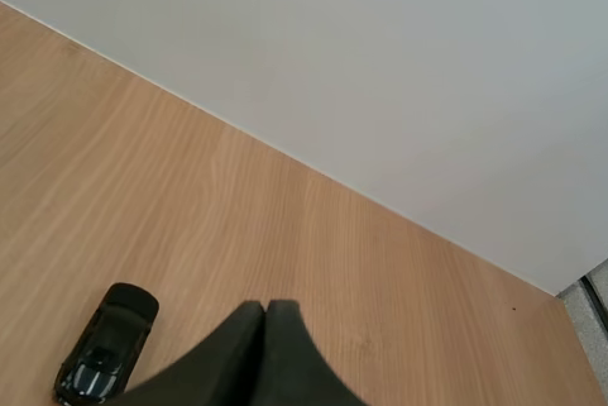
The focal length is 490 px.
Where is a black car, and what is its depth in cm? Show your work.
Location: (95, 373)
Edge pixels: (81, 336), (134, 362)
Apparent size = √((134 − 81)² + (362 − 336)²) = 59 px
Physical size ≈ 2.6 cm
Depth = focal length × physical size / apparent size = 490 × 2.6 / 59 = 21.6 cm
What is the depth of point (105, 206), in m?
0.29
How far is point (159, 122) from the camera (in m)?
0.37
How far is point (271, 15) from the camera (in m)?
0.36
